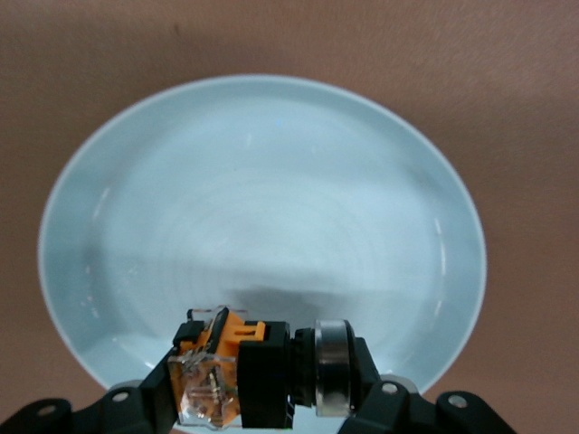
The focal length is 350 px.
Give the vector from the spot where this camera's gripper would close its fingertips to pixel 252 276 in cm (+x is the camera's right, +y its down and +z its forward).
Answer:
(-0.8, -3.6, 0.0)

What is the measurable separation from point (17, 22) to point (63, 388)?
18.7cm

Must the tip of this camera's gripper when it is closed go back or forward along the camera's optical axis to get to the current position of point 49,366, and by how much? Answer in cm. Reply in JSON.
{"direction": "forward", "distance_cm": 2.9}

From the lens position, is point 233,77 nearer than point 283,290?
Yes

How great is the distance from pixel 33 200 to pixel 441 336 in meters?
0.194

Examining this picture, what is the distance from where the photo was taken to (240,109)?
0.131 meters

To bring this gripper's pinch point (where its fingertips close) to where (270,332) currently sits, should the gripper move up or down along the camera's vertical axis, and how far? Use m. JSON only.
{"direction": "up", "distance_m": 0.022}

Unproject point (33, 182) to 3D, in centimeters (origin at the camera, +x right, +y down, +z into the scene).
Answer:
(-11.0, -1.6, 14.7)

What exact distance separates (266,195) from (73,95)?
0.272 ft

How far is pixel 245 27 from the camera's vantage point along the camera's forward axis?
122mm

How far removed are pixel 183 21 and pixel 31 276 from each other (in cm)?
13.8

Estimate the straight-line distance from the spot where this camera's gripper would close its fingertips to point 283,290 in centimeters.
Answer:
3.0

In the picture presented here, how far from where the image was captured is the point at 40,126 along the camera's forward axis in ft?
0.449

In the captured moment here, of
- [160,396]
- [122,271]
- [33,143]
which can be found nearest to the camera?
[160,396]

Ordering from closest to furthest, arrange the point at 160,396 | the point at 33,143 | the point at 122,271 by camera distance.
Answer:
the point at 160,396 < the point at 33,143 < the point at 122,271

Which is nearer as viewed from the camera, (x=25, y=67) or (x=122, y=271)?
(x=25, y=67)

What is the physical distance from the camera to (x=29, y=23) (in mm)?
122

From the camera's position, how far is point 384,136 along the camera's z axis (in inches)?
5.02

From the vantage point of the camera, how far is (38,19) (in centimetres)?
12.2

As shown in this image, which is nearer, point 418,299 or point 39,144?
point 39,144

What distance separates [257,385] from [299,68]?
11.2 centimetres

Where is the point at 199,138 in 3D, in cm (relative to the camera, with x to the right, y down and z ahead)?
(-3.7, -3.2, 13.8)

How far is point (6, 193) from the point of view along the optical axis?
0.149 meters

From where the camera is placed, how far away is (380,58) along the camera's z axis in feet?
0.415

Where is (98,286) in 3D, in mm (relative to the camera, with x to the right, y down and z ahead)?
(-90, 30, 162)

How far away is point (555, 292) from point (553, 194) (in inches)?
2.13

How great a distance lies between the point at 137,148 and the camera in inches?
5.36
